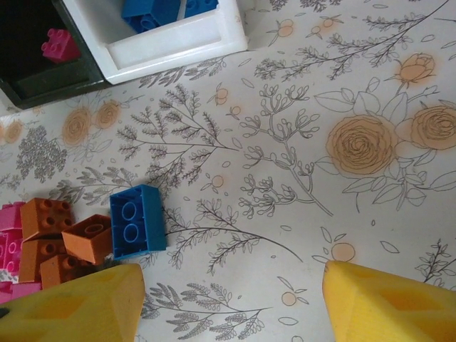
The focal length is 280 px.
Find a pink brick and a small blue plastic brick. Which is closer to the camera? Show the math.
Pink brick: at (59, 44), depth: about 28.2 cm
Small blue plastic brick: at (137, 221), depth: about 19.9 cm
Compare the depths: 19.9 < 28.2
Closer: small blue plastic brick
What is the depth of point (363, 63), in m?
0.180
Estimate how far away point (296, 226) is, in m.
0.174
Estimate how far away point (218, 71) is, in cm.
22.4
